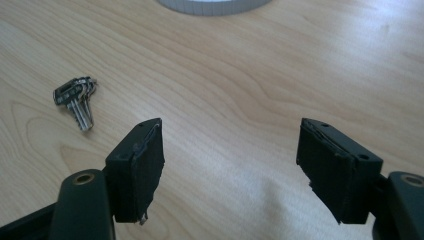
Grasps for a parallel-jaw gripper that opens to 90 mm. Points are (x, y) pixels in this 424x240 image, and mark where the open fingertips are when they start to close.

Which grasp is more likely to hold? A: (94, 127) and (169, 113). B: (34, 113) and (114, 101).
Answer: B

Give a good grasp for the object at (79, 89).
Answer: [[43, 113], [104, 101]]

